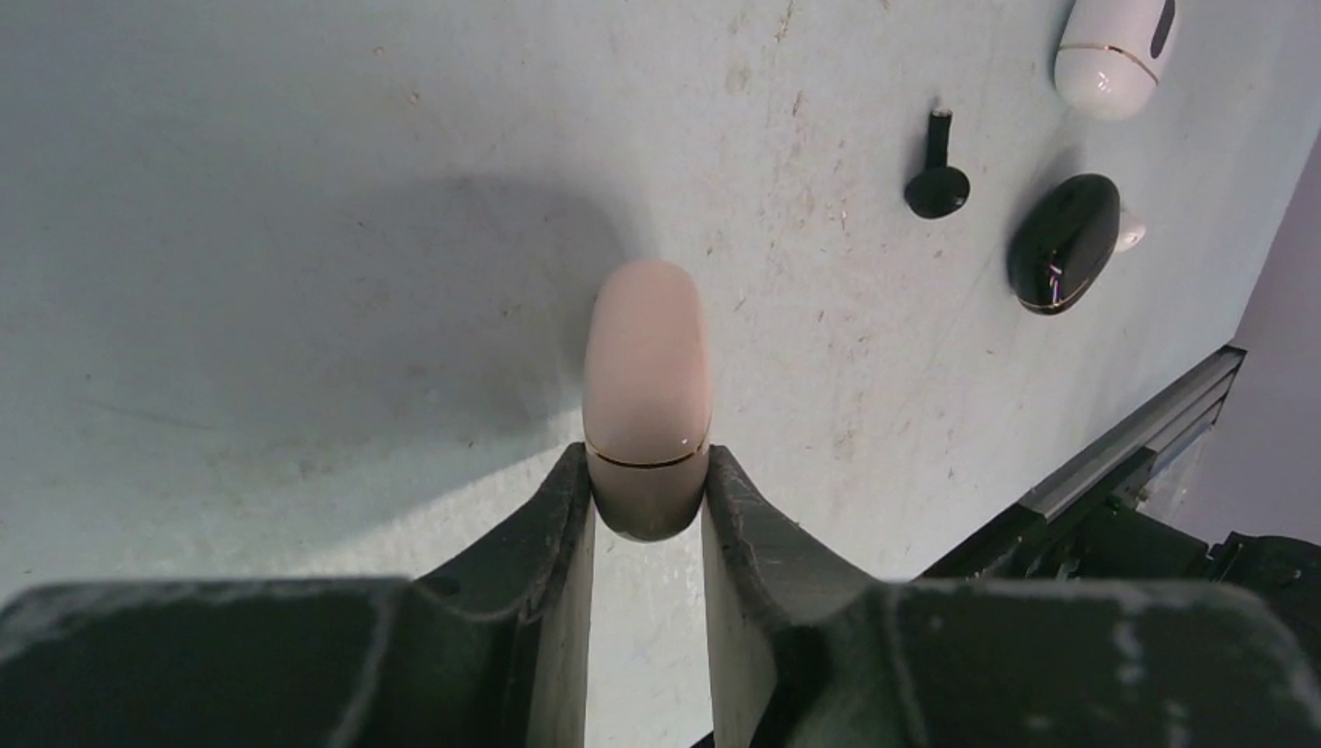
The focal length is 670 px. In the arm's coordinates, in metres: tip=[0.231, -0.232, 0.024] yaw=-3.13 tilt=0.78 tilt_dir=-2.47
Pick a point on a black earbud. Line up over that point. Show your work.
Black earbud: pixel (938, 190)
Where the gripper would land: (606, 421)
Offset right in the image ≈ 0.113 m
Offset up in the image ≈ 0.045 m
Image right, in the arm's axes = (cos(yaw), sin(yaw)) = (cos(-3.13), sin(-3.13)) = (-1.000, -0.012)
Image up, in the arm's axes = (-sin(yaw), cos(yaw)) = (0.012, -1.000)
Move = offset right × image right + offset up × image up = 0.113 × (-1.000, -0.012) + 0.045 × (0.012, -1.000) = (-0.112, -0.046) m
Target = tip + move = (0.231, -0.232) + (-0.112, -0.046) = (0.119, -0.278) m
Length of the move = √((-0.112)² + (-0.046)²) = 0.121 m
Already lined up (within 0.02 m)? 0.121 ≥ 0.02, so no
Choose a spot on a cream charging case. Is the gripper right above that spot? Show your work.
Cream charging case: pixel (648, 359)
Where the gripper would land: (606, 421)
Offset right in the image ≈ -0.018 m, ignoring height (the point only appears right of the landing spot because of the viewpoint)
Offset up in the image ≈ 0.035 m
Image right, in the arm's axes = (cos(yaw), sin(yaw)) = (cos(-3.13), sin(-3.13)) = (-1.000, -0.012)
Image up, in the arm's axes = (-sin(yaw), cos(yaw)) = (0.012, -1.000)
Move = offset right × image right + offset up × image up = -0.018 × (-1.000, -0.012) + 0.035 × (0.012, -1.000) = (0.018, -0.035) m
Target = tip + move = (0.231, -0.232) + (0.018, -0.035) = (0.249, -0.267) m
Length of the move = √(0.018² + (-0.035)²) = 0.039 m
Lined up (within 0.02 m)? 0.039 ≥ 0.02, so no
